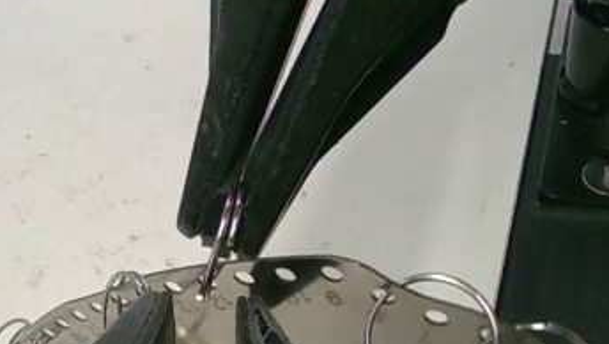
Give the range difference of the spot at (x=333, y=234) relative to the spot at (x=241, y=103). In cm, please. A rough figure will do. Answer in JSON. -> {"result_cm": 29}
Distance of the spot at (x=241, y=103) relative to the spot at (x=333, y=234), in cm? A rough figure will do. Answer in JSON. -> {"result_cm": 29}
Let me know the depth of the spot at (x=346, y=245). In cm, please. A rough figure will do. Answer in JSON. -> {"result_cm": 42}
